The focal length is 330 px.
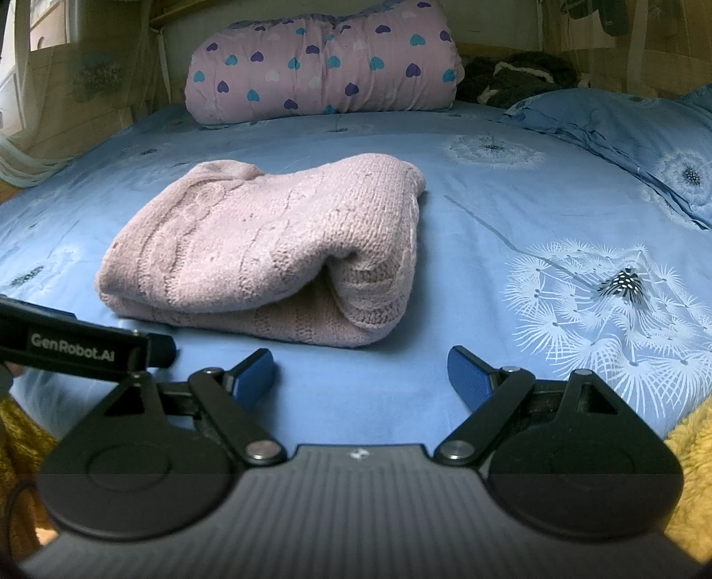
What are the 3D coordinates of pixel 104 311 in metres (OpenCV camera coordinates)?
(-0.201, 0.027, 0.199)

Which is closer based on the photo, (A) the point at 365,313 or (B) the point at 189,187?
(A) the point at 365,313

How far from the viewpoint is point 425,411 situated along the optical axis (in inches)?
5.15

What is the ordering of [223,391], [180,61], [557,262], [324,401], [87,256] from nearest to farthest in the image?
[223,391]
[324,401]
[557,262]
[87,256]
[180,61]

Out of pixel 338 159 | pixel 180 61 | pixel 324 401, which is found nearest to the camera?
pixel 324 401

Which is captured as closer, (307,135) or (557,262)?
(557,262)

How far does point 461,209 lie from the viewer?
0.975 feet

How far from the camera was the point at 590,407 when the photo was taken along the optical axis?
0.232 ft

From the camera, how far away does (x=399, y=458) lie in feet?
0.180

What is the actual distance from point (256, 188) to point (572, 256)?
0.251 m

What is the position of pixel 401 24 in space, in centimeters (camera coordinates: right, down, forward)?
(11.2, -72.8, 74.7)

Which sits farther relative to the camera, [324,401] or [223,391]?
[324,401]

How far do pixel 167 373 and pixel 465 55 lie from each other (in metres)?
1.569

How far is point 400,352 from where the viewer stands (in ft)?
0.520

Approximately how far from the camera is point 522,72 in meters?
0.978

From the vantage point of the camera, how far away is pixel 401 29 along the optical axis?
0.745 meters

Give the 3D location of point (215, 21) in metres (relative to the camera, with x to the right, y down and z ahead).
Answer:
(-0.738, -1.279, 1.161)

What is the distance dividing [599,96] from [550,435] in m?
0.887

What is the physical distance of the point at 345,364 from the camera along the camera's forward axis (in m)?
0.154

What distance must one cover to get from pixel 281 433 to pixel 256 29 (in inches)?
46.11

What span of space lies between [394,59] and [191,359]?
0.907 meters

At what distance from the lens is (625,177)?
0.391 meters

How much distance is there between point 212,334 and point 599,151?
67.4cm
